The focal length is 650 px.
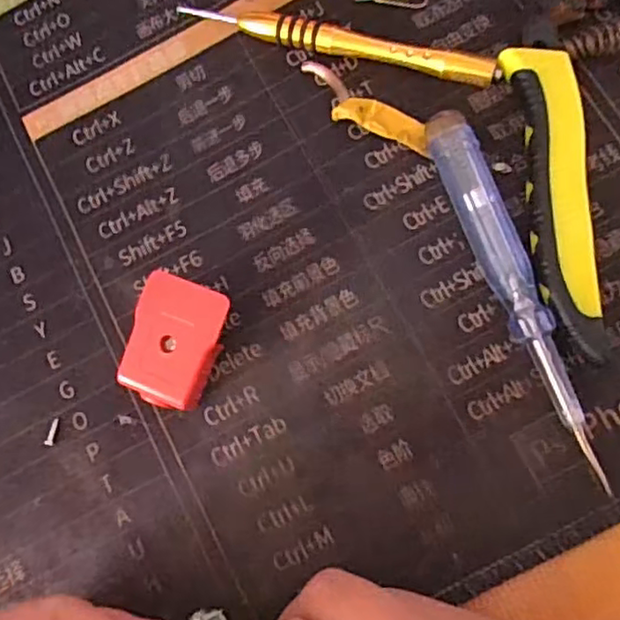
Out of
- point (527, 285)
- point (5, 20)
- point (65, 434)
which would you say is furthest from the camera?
point (5, 20)

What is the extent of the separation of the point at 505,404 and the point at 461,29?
0.427 feet

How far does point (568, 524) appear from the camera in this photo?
0.20 meters

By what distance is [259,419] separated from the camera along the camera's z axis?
0.21 metres

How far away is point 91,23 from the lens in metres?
0.25

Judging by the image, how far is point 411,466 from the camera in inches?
8.08

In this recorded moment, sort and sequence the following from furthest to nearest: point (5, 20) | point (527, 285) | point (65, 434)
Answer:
1. point (5, 20)
2. point (65, 434)
3. point (527, 285)

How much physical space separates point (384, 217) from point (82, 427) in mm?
123

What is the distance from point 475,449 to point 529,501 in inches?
0.86

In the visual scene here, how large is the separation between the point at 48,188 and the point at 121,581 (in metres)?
0.14

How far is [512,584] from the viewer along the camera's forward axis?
199 mm

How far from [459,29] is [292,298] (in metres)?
0.11

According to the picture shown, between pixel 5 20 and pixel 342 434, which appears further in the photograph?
pixel 5 20

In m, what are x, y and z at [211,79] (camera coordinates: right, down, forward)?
(-0.036, -0.084, 0.236)

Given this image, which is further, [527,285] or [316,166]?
[316,166]

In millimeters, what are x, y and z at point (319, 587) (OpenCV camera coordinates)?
(2, 73, 173)

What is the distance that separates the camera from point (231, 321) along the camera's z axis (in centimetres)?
21.7

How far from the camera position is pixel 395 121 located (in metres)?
0.22

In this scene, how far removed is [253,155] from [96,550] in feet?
0.47

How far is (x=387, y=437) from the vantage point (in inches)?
8.14

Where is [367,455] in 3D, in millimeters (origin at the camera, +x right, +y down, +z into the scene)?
(18, 46, 207)

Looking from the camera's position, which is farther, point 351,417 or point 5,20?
point 5,20

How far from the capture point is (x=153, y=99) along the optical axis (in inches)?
9.37
